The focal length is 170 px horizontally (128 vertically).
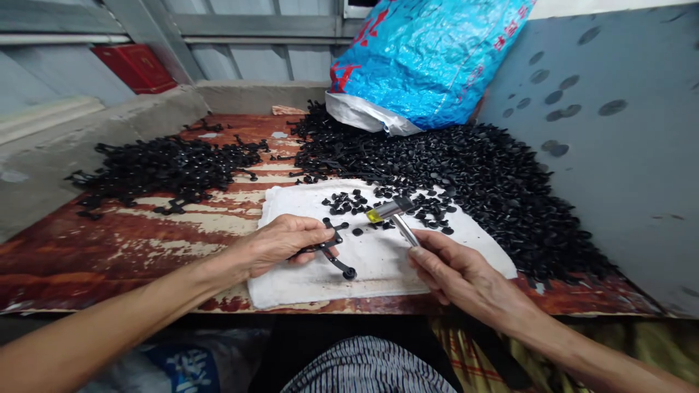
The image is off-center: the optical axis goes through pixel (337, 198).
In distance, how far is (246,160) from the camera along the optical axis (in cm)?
40.9

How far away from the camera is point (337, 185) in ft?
1.105

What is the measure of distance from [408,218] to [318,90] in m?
0.712

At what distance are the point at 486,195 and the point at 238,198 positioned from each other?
1.558 feet

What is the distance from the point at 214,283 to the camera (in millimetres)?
145

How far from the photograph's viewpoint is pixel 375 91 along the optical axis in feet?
1.250

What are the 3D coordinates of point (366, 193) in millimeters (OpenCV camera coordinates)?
(56, -12, 329)

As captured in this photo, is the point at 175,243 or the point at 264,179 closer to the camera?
the point at 175,243

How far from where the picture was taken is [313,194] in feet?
1.074

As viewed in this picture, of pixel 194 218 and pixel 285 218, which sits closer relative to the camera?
pixel 285 218

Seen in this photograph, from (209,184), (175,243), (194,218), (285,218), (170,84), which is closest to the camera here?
(285,218)

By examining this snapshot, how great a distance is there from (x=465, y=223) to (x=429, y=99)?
36.7 cm

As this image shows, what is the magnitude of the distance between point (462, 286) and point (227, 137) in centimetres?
70.4

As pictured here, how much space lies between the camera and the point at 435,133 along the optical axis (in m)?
0.446

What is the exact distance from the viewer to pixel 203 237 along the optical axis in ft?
0.923

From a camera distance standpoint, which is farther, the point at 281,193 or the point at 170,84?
the point at 170,84

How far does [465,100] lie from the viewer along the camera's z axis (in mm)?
404

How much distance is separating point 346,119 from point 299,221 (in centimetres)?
35.1

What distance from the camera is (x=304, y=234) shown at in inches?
7.19

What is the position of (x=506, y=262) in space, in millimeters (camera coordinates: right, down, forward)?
(233, 118, 235)

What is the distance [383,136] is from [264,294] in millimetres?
488

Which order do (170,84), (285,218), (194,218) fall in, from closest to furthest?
1. (285,218)
2. (194,218)
3. (170,84)

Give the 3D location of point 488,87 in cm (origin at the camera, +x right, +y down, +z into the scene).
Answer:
(39.4, -38.3, 44.2)
